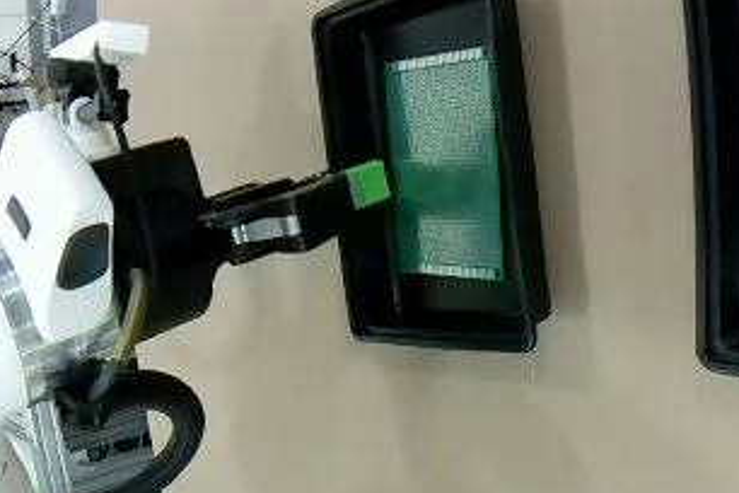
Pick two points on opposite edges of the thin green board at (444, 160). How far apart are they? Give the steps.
Physical span ≈ 12.0 cm
Opposite edges: (438, 53), (452, 275)
Span in pixels = √((452 − 438)² + (275 − 53)²) = 222 px
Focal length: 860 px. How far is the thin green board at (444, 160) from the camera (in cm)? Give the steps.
Distance = focal length × physical span ÷ span in pixels = 860 × 12.0 ÷ 222 = 46.5 cm
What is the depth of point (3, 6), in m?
2.781
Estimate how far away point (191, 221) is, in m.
0.380
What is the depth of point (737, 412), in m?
0.363
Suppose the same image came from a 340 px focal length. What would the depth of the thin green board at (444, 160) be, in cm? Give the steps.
Distance = focal length × physical span ÷ span in pixels = 340 × 12.0 ÷ 222 = 18.4 cm
